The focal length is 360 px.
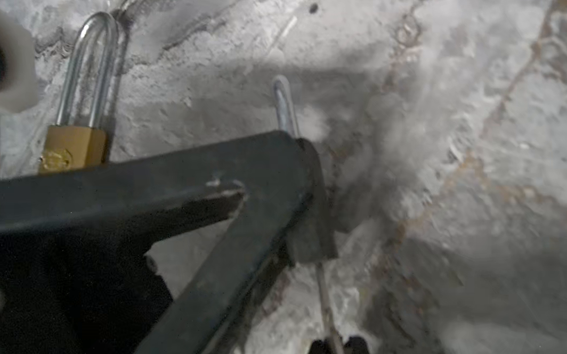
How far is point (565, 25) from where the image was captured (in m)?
0.087

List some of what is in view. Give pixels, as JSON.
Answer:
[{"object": "thin silver key", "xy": [326, 304]}]

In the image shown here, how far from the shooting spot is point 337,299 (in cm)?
12.2

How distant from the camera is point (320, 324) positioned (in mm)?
125

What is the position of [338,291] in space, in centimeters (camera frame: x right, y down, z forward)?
(1.9, 3.6, 12.2)

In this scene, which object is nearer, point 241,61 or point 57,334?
point 57,334

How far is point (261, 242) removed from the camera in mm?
77

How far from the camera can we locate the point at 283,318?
5.29 inches

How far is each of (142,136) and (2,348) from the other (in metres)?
0.148

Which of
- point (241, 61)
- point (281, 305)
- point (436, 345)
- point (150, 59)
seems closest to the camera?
point (436, 345)

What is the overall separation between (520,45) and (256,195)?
0.085 metres

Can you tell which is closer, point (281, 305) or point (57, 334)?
point (57, 334)

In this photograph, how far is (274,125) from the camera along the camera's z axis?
0.149 meters

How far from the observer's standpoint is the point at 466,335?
95 mm

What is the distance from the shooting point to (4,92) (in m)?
0.122

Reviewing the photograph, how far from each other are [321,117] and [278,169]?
60mm

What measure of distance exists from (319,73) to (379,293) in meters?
0.079

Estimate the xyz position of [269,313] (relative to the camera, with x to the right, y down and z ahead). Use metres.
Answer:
(-0.004, 0.047, 0.139)
